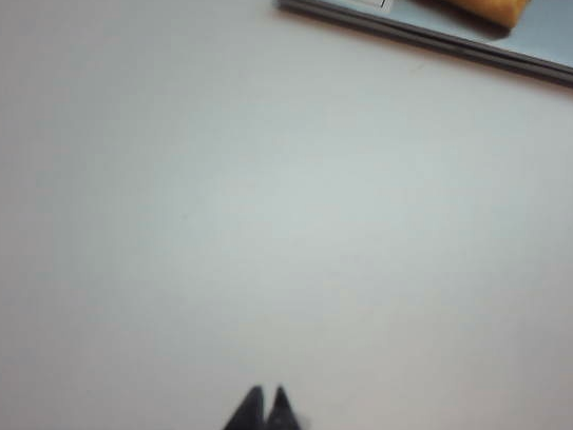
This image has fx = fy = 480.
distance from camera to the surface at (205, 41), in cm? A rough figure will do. 40
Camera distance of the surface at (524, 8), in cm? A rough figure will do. 41
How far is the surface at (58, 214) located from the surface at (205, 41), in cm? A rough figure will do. 18
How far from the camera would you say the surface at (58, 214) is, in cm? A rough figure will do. 32
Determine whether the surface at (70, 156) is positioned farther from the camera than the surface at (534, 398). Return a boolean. True
